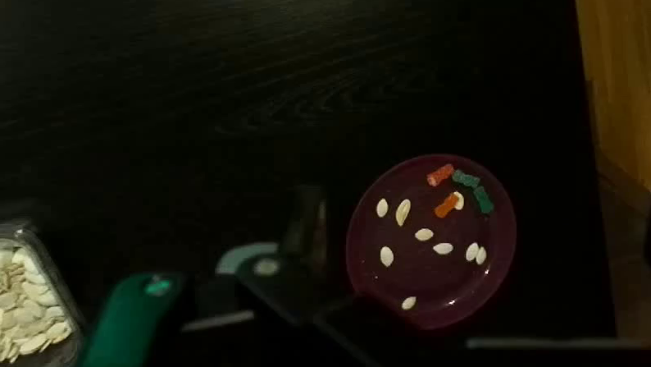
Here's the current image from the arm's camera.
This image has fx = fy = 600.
### From where the camera sits, does the purple plate lie nearer than the point at (640, 234)? Reply YES or NO.
YES

### what's the real distance the point at (135, 327) to the point at (36, 338)
about 506 mm

